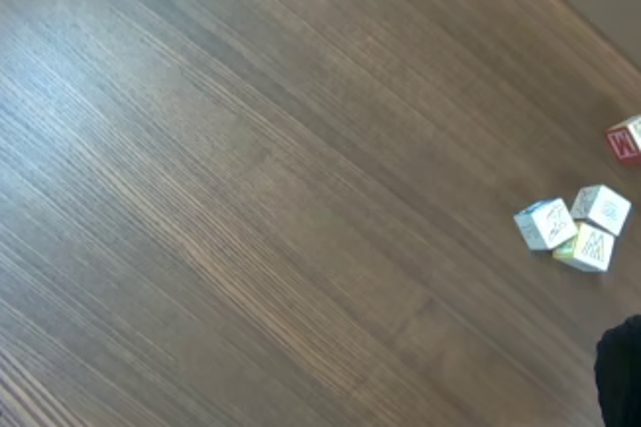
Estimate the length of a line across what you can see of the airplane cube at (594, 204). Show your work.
Actual size ≈ 4.2 cm
Endpoints: (576, 196), (627, 218)
Apparent size = sqrt((627 - 576)^2 + (218 - 196)^2) = 56 px
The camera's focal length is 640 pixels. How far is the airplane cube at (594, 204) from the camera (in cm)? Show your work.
Depth = focal length * actual size / apparent size = 640 * 4.2 / 56 = 48.0 cm
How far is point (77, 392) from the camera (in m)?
0.424
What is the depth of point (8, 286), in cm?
42.9
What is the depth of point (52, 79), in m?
0.466
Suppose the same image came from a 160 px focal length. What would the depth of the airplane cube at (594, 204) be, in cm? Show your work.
Depth = focal length * actual size / apparent size = 160 * 4.2 / 56 = 12.0 cm
